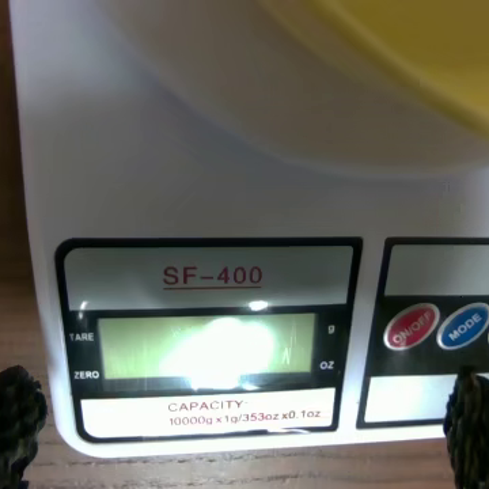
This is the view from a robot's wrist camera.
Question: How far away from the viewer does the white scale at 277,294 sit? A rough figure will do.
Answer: 10 cm

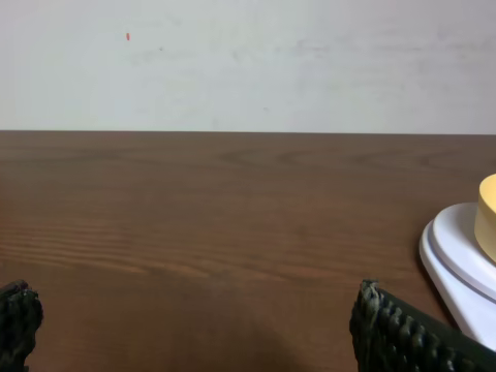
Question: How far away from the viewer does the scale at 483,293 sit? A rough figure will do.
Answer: 25 cm

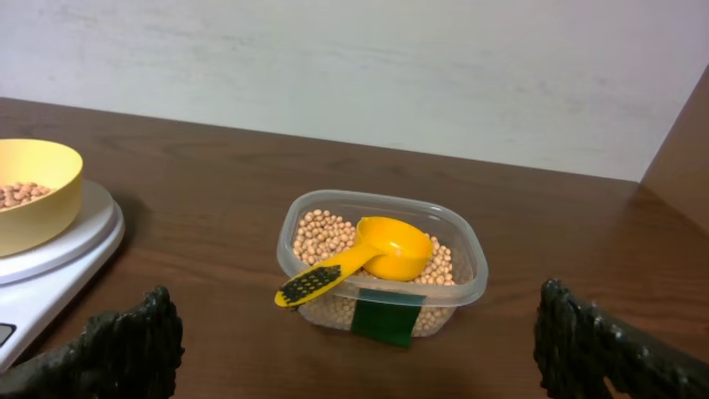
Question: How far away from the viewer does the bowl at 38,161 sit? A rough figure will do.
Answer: 31 cm

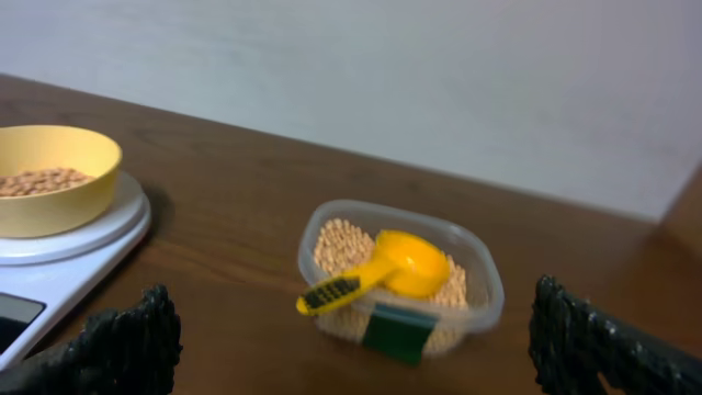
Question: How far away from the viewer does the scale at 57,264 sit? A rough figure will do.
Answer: 27 cm

